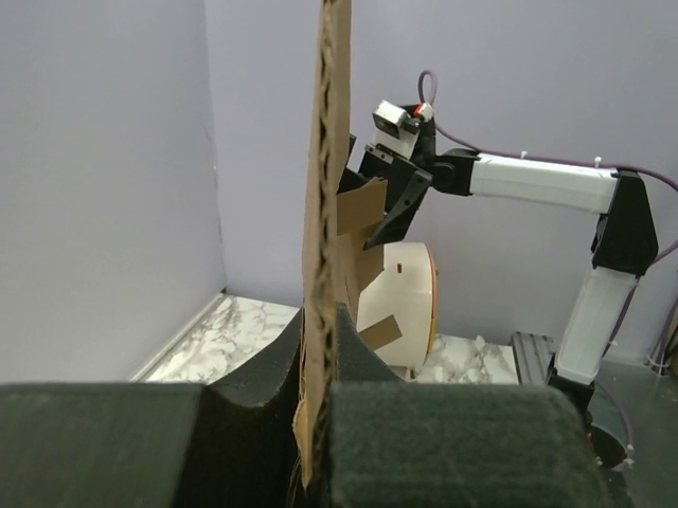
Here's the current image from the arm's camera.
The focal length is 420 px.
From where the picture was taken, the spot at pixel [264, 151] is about 37.3 in away.
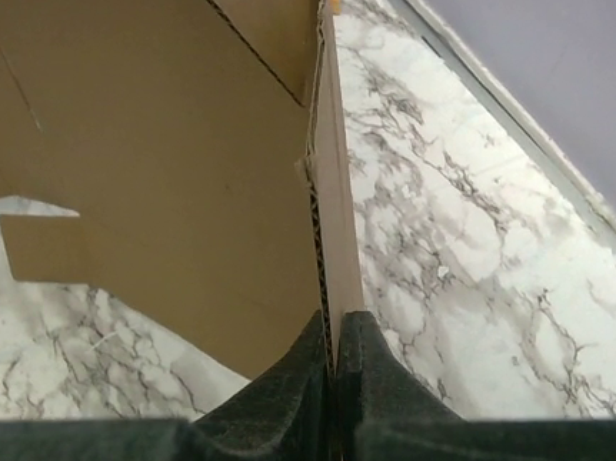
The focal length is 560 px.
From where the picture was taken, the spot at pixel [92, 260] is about 17.1 in away.
